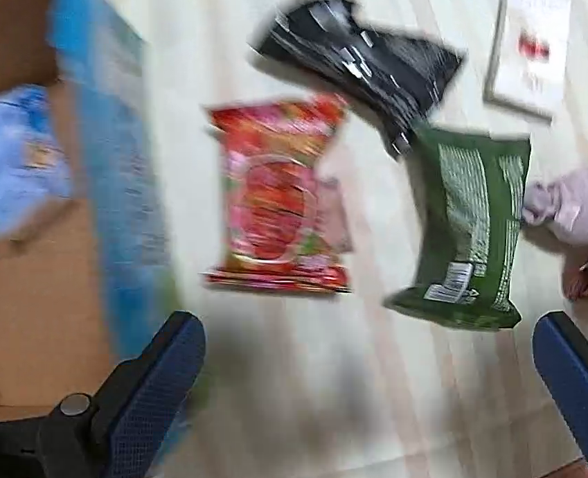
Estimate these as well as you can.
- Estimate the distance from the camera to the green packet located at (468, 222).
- Roughly 22.2 cm from the viewpoint.
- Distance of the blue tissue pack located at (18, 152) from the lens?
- 23.3 cm from the camera.
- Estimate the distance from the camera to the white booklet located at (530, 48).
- Close to 24.2 cm.
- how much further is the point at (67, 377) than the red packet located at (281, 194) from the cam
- About 3.6 cm further away.
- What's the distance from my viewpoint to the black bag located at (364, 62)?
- 23.5 cm or so.
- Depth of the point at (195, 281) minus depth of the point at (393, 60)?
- The gap is 3.8 cm.
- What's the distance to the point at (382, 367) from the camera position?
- Depth: 26.8 cm.
